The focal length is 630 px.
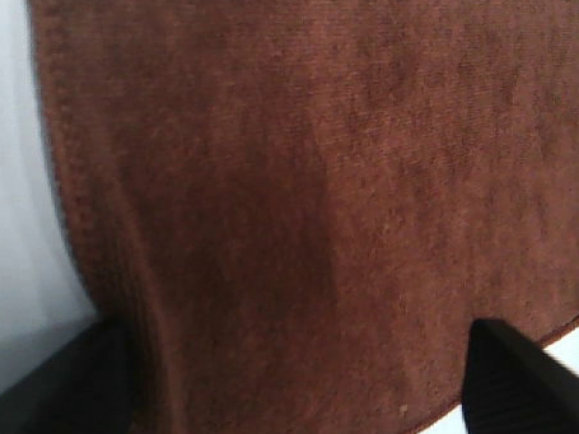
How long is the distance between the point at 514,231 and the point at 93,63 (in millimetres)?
154

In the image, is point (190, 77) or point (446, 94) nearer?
point (190, 77)

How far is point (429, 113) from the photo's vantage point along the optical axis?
0.176 m

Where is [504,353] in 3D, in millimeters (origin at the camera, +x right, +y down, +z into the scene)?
(35, 22, 103)

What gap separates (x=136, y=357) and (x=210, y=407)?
0.90 inches

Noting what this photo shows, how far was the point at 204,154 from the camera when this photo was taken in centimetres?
12.7

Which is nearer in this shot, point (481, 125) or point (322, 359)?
point (322, 359)

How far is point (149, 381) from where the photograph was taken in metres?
0.123

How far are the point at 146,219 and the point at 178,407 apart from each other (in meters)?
0.039

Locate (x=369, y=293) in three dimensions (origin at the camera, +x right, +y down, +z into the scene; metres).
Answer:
(0.021, 0.020, 0.166)

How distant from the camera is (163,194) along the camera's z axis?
0.122 metres

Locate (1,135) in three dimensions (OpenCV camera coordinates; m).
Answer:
(-0.047, -0.013, 0.103)

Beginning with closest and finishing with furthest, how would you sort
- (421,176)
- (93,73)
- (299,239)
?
(93,73), (299,239), (421,176)

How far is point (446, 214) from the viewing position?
0.185 m

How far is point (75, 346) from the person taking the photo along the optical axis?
0.105m

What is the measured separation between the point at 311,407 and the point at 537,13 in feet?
0.496

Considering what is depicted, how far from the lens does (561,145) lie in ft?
0.760

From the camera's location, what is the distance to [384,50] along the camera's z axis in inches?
6.33

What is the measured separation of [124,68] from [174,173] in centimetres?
2.2

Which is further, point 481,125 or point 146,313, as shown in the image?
point 481,125

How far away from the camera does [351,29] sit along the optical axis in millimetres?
152

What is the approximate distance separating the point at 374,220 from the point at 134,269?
0.069 m

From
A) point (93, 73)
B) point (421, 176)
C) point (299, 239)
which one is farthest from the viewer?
point (421, 176)
